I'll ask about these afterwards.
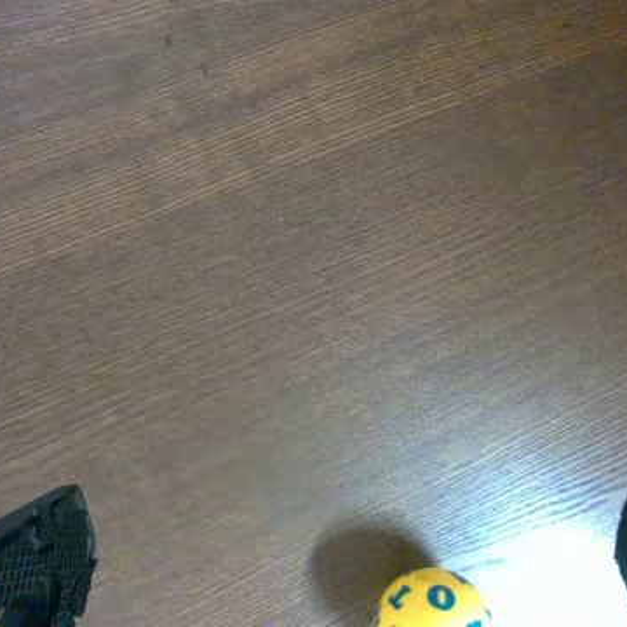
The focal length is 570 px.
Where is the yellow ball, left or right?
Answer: Right.
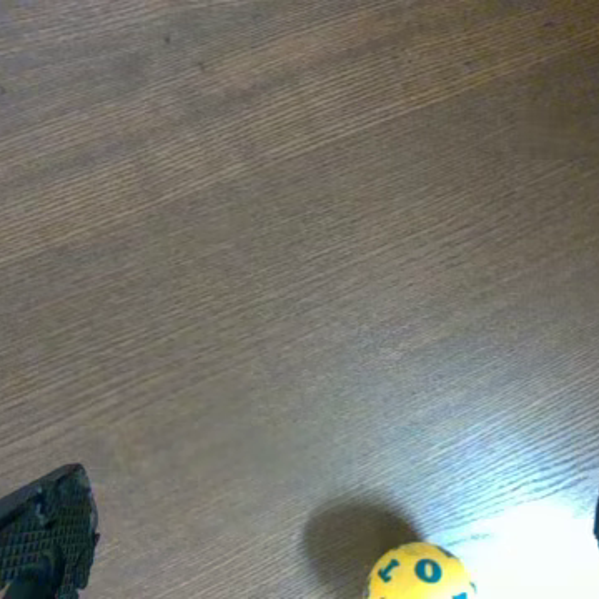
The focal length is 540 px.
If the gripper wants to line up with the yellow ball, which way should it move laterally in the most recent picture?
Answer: Right.
